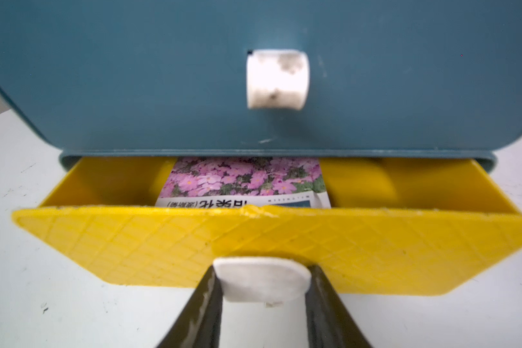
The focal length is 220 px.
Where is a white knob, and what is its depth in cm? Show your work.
Position in the image: (277, 78)
Opposite edges: (246, 79), (309, 79)
Span in the image = 309 - 246 = 63 px
Physical span ≈ 1.5 cm
Depth = focal length * physical span / span in the image = 220 * 1.5 / 63 = 5.2 cm
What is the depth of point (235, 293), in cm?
8.7
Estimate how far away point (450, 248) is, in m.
0.07
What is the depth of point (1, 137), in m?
0.34
